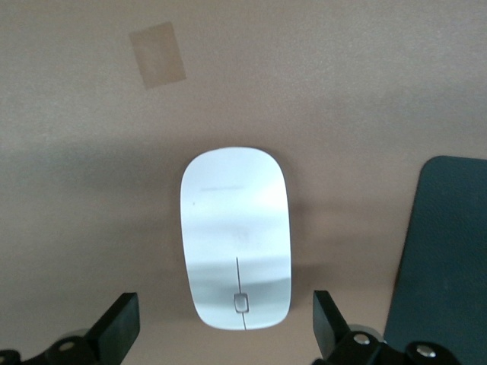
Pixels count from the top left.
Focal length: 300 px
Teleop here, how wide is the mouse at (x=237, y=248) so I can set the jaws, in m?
Approx. 0.058 metres.
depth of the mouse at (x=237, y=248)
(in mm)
Approx. 159 millimetres.
